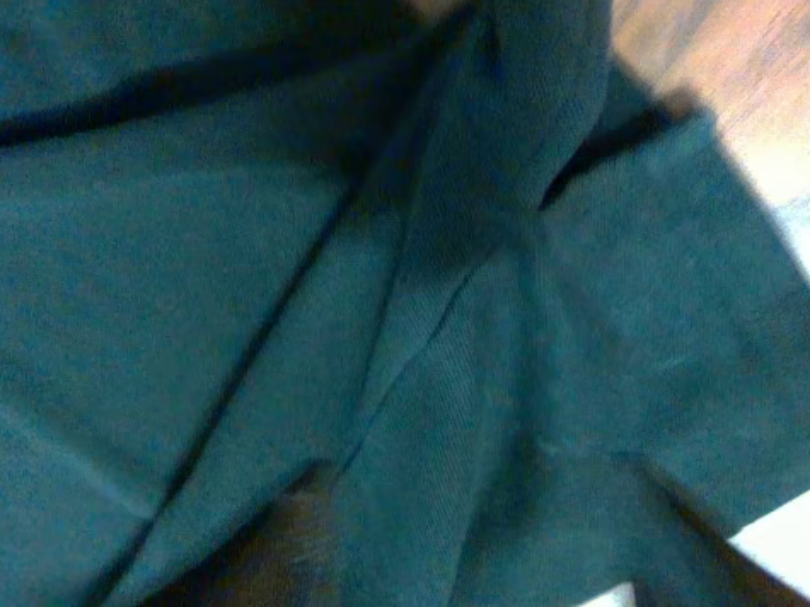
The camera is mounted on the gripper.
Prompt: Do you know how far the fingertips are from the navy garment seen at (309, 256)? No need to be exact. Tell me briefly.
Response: Close to 3 inches.

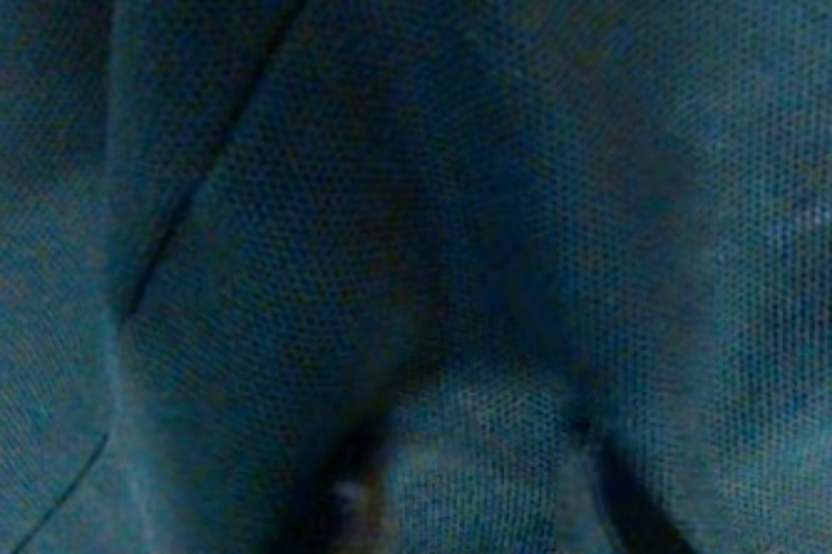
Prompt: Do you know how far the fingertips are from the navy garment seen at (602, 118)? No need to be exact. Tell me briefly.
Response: Close to 2 inches.

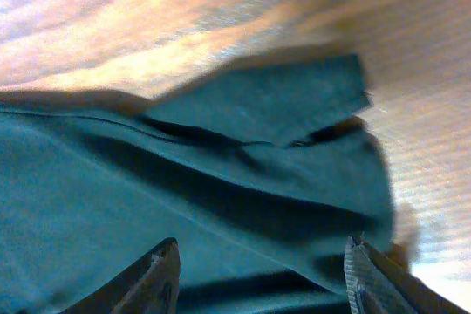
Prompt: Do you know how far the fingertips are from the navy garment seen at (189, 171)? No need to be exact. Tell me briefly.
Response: Close to 4 inches.

